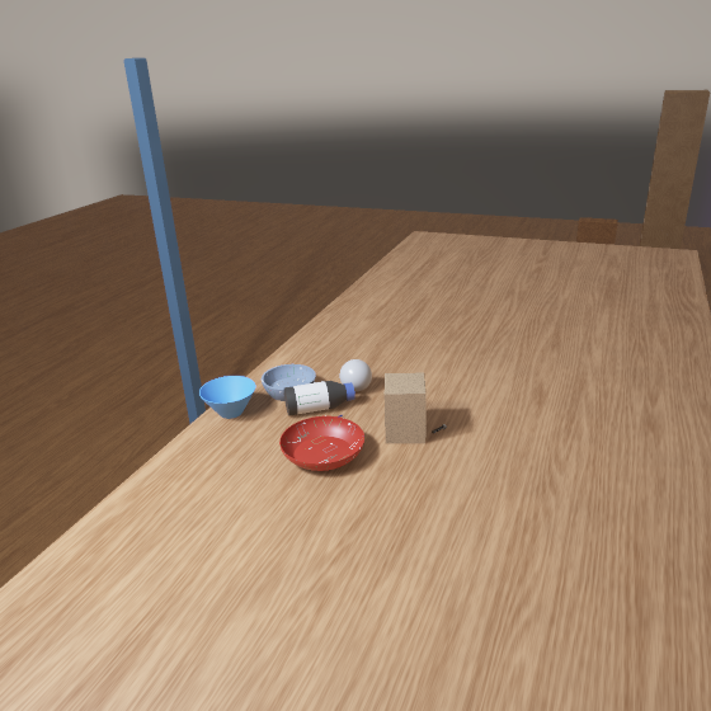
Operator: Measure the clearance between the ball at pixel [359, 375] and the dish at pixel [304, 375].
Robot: about 1.7 inches
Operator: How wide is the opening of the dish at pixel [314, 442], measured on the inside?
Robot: about 4.9 inches
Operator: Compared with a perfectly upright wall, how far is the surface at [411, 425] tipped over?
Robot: about 0°
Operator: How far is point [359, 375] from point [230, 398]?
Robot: about 8.9 inches
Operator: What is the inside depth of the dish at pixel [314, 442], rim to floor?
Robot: about 1.0 inches
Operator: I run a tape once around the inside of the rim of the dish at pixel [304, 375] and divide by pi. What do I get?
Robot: about 3.5 inches
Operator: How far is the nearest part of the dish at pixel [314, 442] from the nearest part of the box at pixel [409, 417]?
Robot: about 1.3 inches
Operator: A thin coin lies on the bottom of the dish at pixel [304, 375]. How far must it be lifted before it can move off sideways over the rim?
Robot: about 0.9 inches
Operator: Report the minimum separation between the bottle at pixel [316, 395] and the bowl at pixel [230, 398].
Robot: about 1.8 inches
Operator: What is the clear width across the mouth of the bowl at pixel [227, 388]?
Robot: about 3.5 inches
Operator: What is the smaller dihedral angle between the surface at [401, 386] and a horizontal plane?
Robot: about 1°
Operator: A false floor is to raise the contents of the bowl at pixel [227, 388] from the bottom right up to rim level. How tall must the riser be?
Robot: about 1.6 inches
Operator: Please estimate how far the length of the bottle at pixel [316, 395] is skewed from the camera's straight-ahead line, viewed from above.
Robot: about 77°
